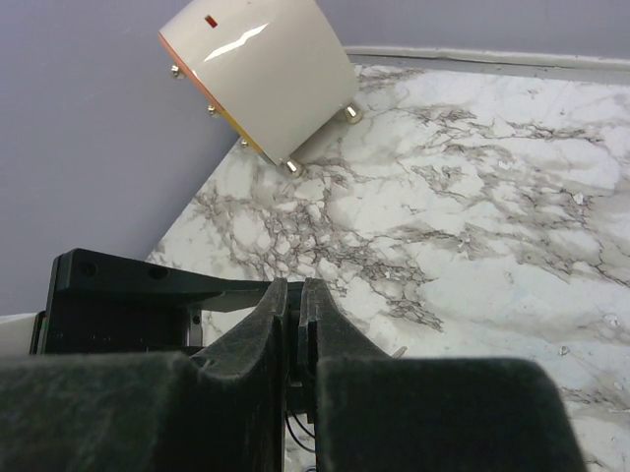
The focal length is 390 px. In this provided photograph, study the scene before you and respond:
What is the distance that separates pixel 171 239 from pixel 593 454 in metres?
0.669

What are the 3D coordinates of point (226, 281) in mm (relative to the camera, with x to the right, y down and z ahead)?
(-49, 24, 211)

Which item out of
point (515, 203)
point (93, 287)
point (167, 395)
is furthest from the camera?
point (515, 203)

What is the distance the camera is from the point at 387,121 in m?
0.571

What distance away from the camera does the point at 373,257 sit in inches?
18.47

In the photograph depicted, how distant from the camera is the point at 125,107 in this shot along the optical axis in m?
0.656

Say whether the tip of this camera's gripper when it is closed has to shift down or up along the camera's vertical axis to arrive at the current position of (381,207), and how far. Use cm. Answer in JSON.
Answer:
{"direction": "up", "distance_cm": 5.7}

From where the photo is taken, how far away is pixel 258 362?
2.81 inches

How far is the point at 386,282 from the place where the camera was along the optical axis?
0.443m

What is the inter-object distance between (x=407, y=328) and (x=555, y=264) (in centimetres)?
15.4

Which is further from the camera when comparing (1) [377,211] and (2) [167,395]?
(1) [377,211]

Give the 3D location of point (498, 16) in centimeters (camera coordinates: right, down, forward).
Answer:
(23.1, -28.2, 48.8)

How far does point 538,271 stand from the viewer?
0.363m

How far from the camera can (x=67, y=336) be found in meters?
0.183

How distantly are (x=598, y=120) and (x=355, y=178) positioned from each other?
28.5 cm

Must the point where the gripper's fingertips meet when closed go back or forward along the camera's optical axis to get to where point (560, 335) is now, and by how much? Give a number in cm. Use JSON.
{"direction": "forward", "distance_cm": 18.0}

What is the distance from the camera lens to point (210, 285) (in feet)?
0.686

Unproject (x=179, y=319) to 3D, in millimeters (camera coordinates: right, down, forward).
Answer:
(-86, 51, 242)

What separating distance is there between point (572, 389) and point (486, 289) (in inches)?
4.28

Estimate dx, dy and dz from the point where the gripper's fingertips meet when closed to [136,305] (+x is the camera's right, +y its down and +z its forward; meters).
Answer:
(-0.094, 0.019, 0.066)

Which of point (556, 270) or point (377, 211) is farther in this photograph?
point (377, 211)

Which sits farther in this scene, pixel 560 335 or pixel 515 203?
pixel 515 203

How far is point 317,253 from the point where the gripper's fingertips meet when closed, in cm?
37.0

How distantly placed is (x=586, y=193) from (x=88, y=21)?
70.4cm

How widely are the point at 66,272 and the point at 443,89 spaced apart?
0.519m

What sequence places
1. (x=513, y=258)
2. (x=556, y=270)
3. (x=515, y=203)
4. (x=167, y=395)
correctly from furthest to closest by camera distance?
1. (x=515, y=203)
2. (x=513, y=258)
3. (x=556, y=270)
4. (x=167, y=395)

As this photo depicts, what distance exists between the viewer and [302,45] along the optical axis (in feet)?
1.542
